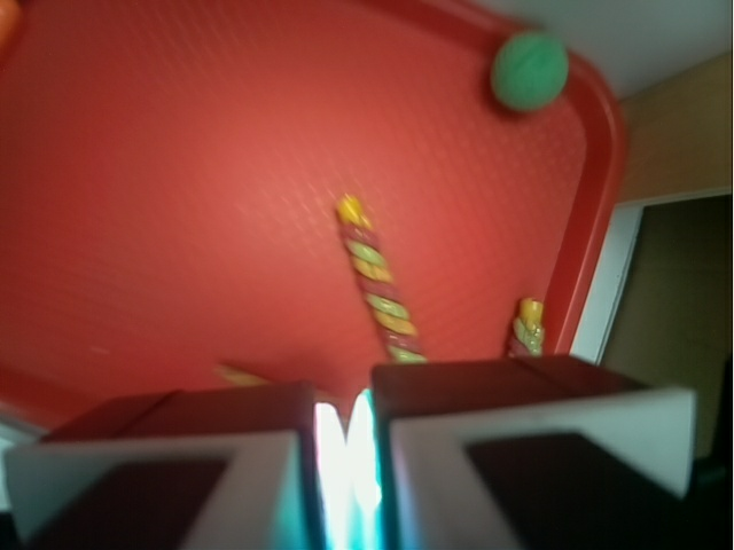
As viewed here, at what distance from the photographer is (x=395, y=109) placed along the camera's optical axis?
212 millimetres

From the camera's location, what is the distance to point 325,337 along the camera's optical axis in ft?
0.707

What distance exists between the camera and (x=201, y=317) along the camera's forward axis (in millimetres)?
205

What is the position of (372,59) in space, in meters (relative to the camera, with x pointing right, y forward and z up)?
(0.013, 0.208, 0.125)

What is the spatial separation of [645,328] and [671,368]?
0.031 metres

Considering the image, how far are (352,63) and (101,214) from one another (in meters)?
0.159

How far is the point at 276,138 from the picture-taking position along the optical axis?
0.204 metres

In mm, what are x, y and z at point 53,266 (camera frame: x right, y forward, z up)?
(-157, 191, 7)

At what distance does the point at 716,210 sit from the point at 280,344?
268 millimetres

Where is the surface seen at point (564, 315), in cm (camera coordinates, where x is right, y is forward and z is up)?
(13.1, 22.4, -2.1)

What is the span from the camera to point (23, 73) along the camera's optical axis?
180mm

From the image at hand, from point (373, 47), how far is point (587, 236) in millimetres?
170

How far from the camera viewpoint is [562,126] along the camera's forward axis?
9.04 inches

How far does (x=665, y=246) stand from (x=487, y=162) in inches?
5.13

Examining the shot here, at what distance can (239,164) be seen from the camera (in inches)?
7.94

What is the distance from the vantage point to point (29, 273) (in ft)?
0.621

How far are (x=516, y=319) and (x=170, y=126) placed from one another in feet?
0.742

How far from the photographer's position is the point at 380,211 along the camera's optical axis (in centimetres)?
21.5
